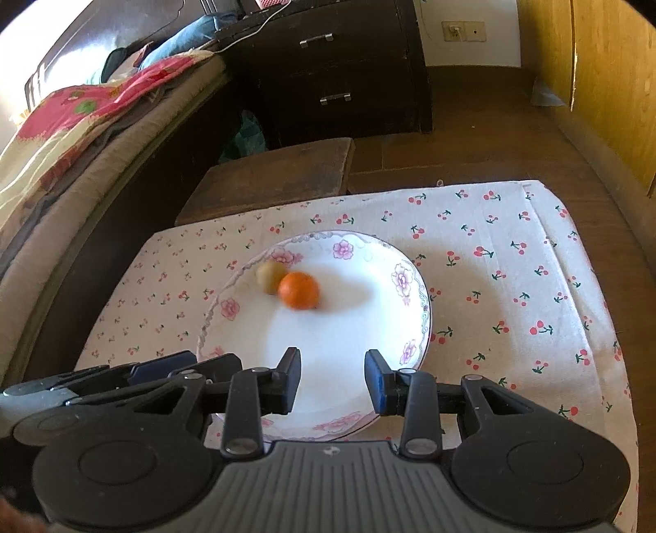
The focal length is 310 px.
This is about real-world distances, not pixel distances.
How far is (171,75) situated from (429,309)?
0.738 metres

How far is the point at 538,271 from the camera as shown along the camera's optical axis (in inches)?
8.58

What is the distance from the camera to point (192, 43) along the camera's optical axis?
64.3 centimetres

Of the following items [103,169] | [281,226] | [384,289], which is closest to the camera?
[384,289]

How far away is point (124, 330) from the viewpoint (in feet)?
1.054

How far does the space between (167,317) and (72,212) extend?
263 millimetres

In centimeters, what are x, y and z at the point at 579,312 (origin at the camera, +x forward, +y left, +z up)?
(18.2, -19.8, -2.1)

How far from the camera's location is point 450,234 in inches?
10.72

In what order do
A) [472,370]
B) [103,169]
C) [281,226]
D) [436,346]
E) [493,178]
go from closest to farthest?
[472,370] → [436,346] → [281,226] → [103,169] → [493,178]

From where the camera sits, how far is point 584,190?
0.564 metres

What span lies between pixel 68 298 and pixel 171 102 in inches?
18.89

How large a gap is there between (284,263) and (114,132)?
477mm

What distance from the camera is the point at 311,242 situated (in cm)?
27.8

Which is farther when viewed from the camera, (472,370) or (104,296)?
(104,296)

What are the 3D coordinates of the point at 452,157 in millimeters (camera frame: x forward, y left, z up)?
(747, -335, 353)

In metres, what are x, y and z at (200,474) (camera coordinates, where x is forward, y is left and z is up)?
(0.045, 0.024, -0.035)

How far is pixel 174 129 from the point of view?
0.564 m

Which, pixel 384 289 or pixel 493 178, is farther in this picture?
pixel 493 178

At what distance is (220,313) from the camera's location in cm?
26.0

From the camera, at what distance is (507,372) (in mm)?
182

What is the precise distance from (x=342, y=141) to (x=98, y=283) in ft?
1.476

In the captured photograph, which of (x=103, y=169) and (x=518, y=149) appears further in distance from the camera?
(x=518, y=149)

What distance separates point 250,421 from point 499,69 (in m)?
1.383
